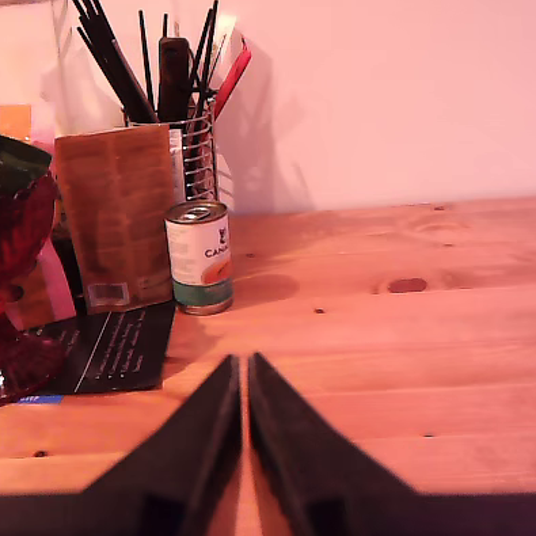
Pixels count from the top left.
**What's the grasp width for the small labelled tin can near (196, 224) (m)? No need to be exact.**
Somewhere near 0.05 m.

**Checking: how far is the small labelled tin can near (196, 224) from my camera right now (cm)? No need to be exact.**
Maybe 48 cm.

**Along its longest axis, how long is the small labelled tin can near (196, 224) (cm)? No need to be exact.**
About 10 cm, I think.

